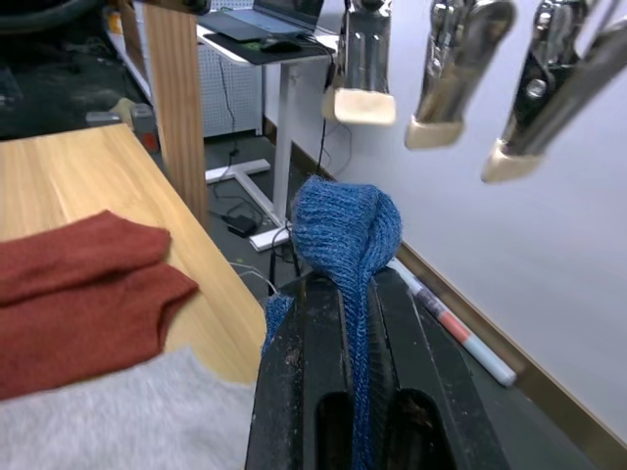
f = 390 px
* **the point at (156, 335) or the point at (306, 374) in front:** point at (306, 374)
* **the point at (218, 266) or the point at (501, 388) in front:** point at (218, 266)
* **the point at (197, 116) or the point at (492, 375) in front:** point at (197, 116)
